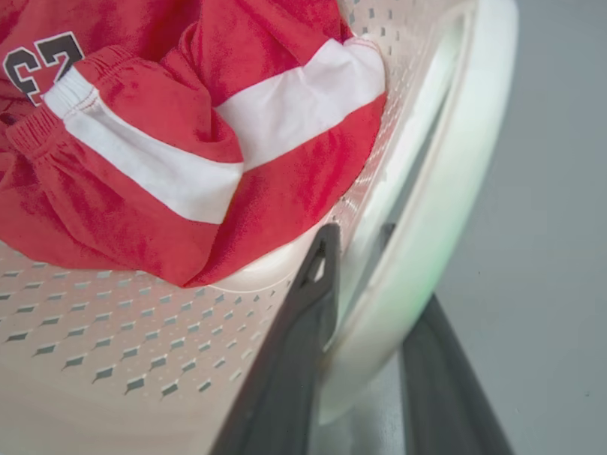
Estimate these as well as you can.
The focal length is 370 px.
Please tell me the depth of the spot at pixel (190, 191) as seen from the camera. Use millimetres. Just the number.
=> 178
Work out how far the spot at pixel (118, 157) is from the spot at pixel (100, 90). Use millimetres. Just the number.
=> 32
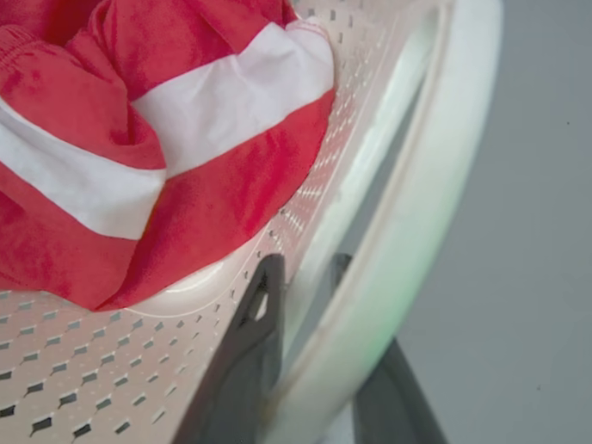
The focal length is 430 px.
Please tell me the depth of the spot at pixel (135, 368) as seen from the camera. Use millimetres. Just the number.
=> 179
Work out how far the spot at pixel (163, 339) is from the spot at pixel (135, 368). Use millimetres. Just the number.
=> 21
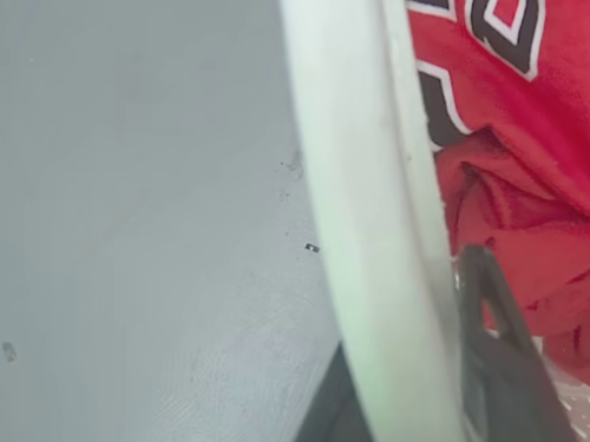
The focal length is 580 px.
Please tell me the depth of the spot at pixel (202, 178) as seen from the camera. Use millimetres. Just the number.
=> 453
Work out how far the spot at pixel (269, 130) is from the spot at pixel (118, 74). Use millimetres. Just the number.
=> 124
